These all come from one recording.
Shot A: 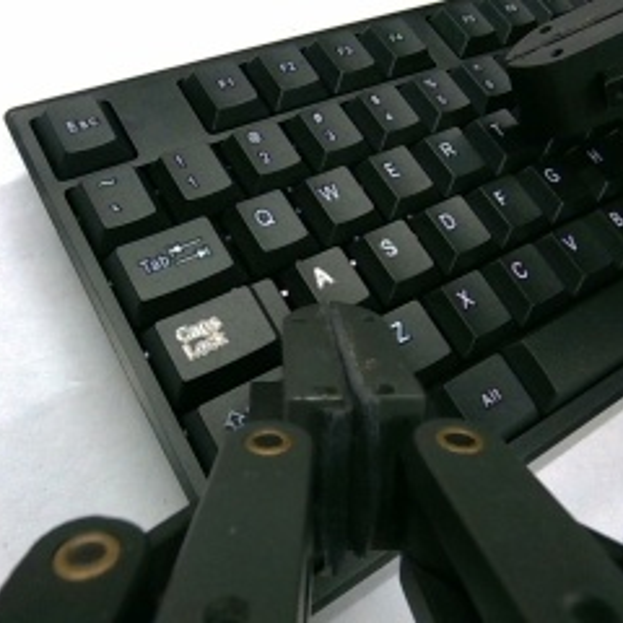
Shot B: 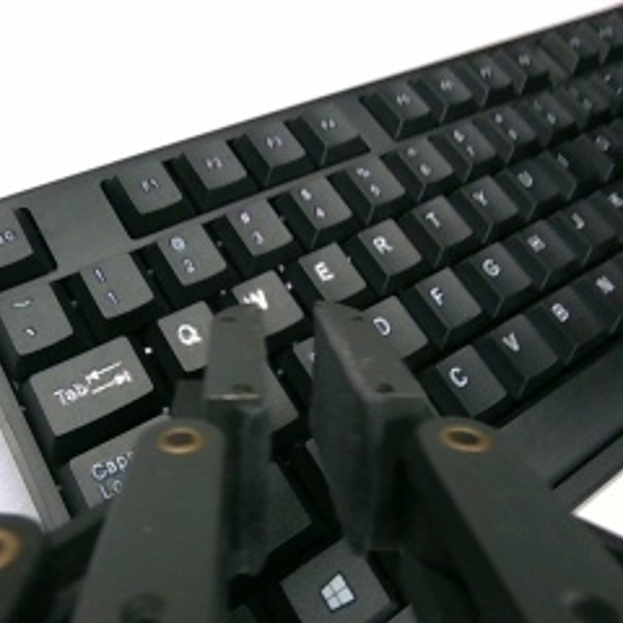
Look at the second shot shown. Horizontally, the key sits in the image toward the left.
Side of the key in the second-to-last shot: left.
